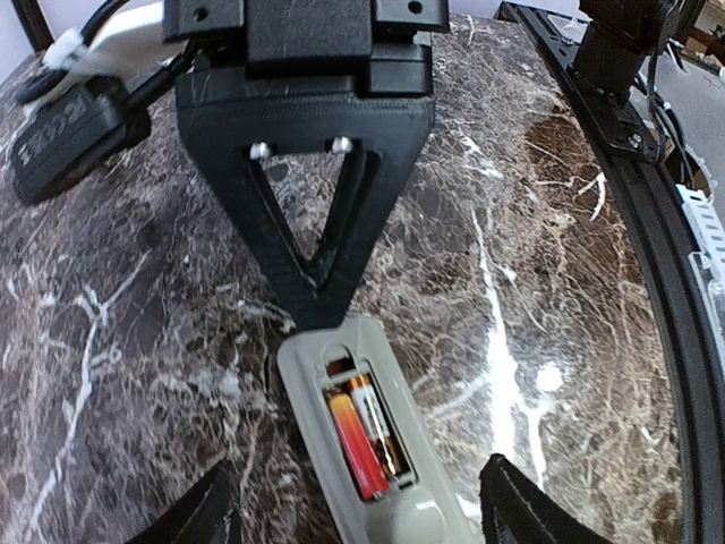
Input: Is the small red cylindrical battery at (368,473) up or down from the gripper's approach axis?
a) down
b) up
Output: a)
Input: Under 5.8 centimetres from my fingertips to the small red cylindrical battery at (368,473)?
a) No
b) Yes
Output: b)
